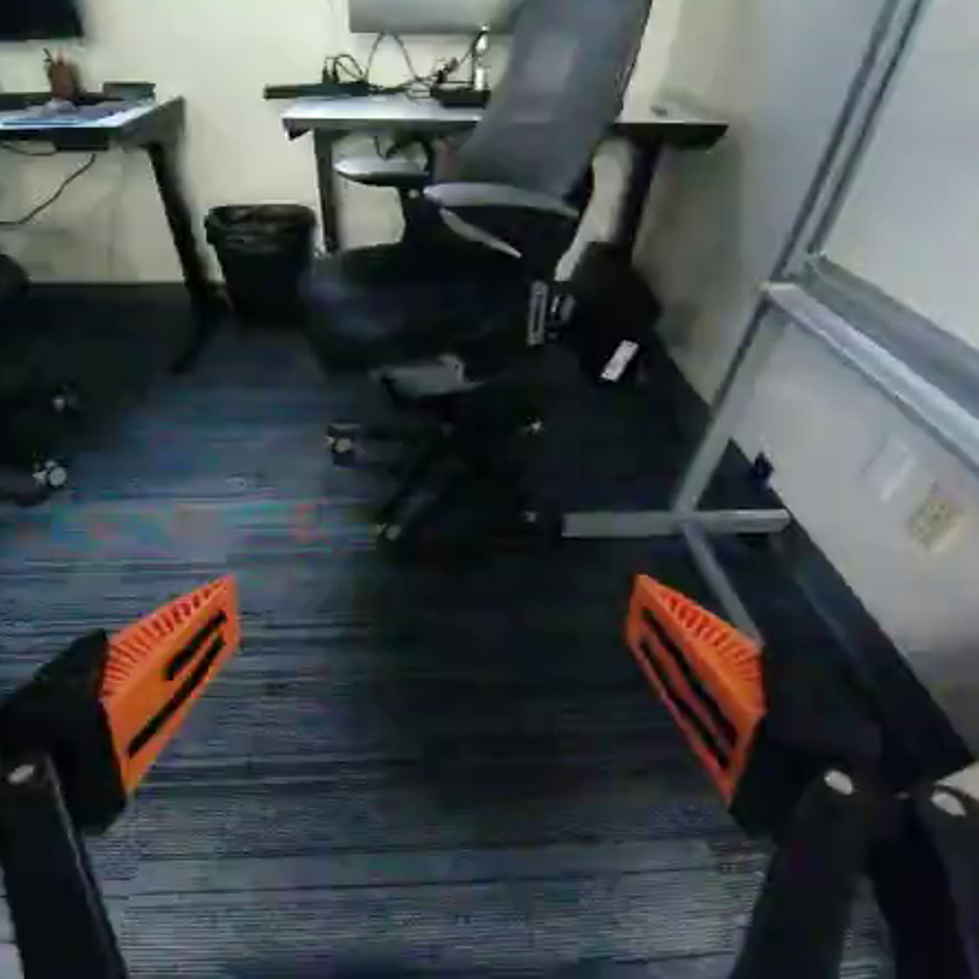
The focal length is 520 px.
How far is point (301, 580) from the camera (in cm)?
119.5
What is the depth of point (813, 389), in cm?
116.8
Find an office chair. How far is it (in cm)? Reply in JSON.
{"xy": [543, 91], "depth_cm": 98.1}
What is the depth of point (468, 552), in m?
1.264
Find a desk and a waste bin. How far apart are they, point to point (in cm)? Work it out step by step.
Desk: pixel (668, 128), depth ≈ 142.6 cm
Waste bin: pixel (262, 262), depth ≈ 191.5 cm
Offset across the image ≈ 127.1 cm
Depth offset = 191.5 − 142.6 = 48.9 cm
Distance = √(offset across the image² + depth offset²) = √(127.1² + 48.9²) = 136.2 cm
